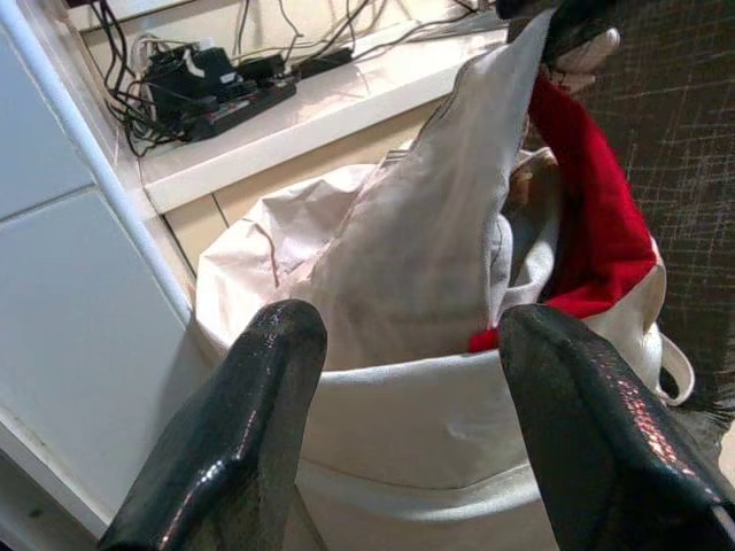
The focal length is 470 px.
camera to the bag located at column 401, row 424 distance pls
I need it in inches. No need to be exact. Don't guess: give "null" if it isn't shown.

about 10 inches

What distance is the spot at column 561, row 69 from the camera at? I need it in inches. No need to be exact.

about 10 inches

